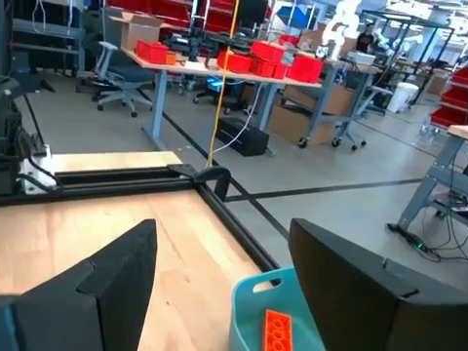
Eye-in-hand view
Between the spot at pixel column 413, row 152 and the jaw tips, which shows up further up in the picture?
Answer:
the spot at pixel column 413, row 152
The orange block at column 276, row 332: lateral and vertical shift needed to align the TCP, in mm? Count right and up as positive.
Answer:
[89, -248]
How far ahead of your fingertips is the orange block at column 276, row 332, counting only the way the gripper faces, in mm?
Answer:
187
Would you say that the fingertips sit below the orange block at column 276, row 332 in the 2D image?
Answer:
no
